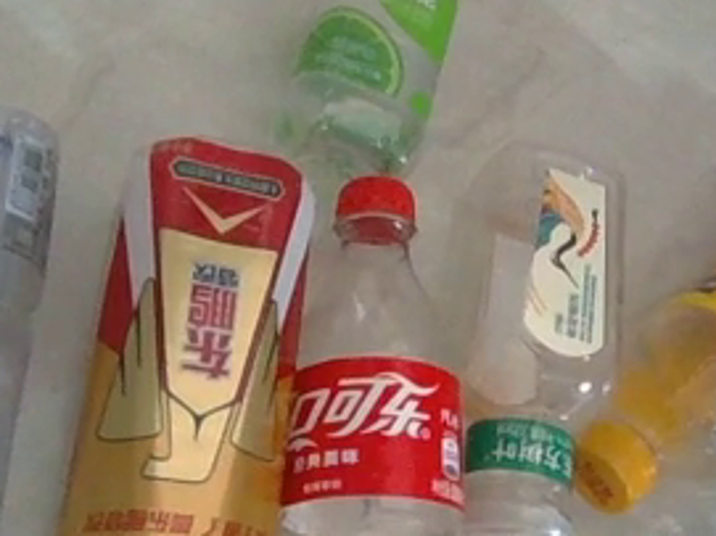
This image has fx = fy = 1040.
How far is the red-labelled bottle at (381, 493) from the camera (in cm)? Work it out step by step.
Physical span ≈ 5.6 cm
Edges: (284, 493), (461, 493)
Span in the image = 461 − 284 = 177 px
Depth = focal length × physical span / span in the image = 1040 × 5.6 / 177 = 32.9 cm
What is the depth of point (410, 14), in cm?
42.5
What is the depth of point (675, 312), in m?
0.423
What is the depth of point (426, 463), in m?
0.324
